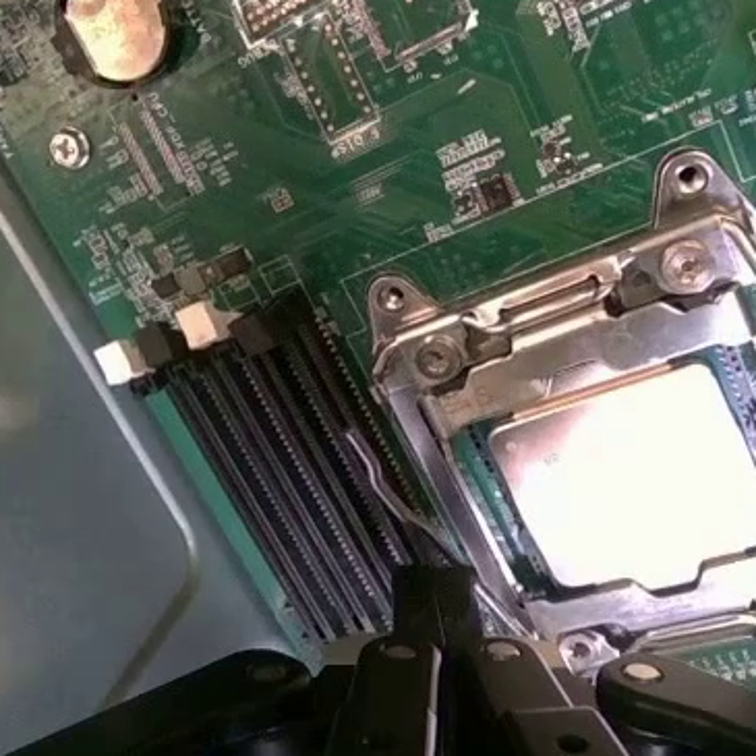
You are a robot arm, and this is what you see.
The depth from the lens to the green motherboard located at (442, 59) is 14 cm.
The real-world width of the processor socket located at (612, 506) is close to 4 cm.
